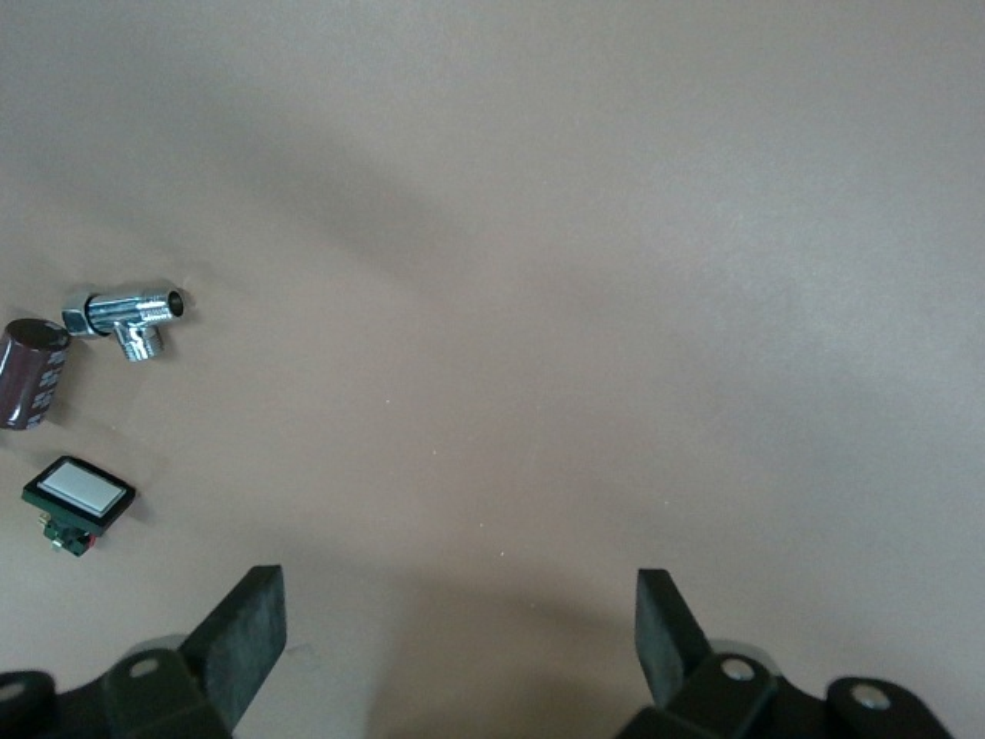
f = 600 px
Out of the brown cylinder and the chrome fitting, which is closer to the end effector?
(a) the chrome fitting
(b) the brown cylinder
a
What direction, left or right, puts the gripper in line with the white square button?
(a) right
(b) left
b
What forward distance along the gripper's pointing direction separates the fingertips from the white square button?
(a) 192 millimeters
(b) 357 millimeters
a
